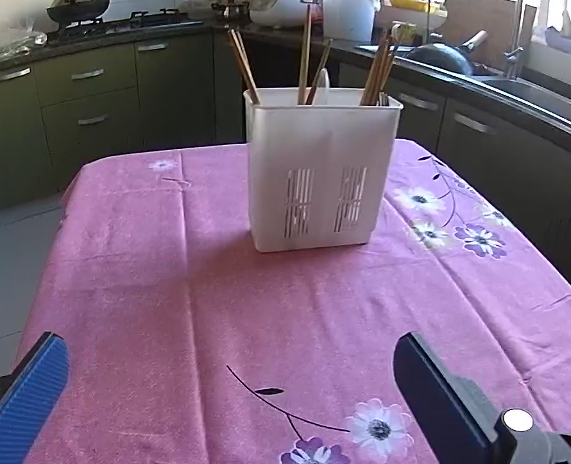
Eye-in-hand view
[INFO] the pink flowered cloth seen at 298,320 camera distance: 338 millimetres
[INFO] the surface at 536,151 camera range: 729 millimetres
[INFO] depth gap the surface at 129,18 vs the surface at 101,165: 1237 millimetres
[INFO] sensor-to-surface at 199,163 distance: 579 millimetres
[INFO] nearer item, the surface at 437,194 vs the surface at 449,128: the surface at 437,194
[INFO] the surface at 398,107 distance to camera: 344 millimetres
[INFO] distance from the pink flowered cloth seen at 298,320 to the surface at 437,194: 325 millimetres
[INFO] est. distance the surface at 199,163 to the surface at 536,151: 706 millimetres
